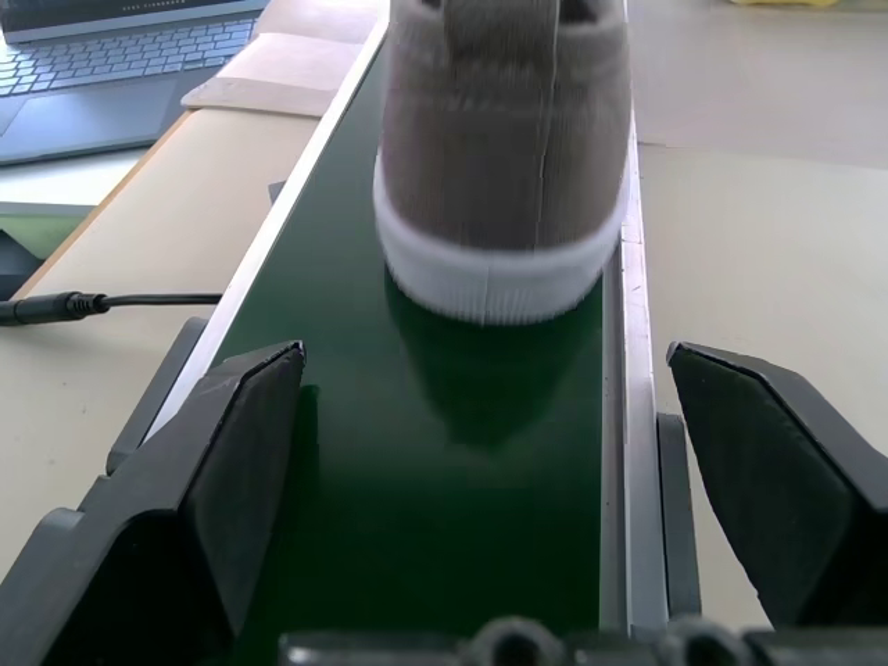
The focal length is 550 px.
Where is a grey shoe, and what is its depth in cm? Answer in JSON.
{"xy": [501, 188], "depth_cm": 9.5}
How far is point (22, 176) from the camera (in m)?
0.442
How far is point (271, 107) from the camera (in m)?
0.305
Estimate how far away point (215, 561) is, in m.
0.064
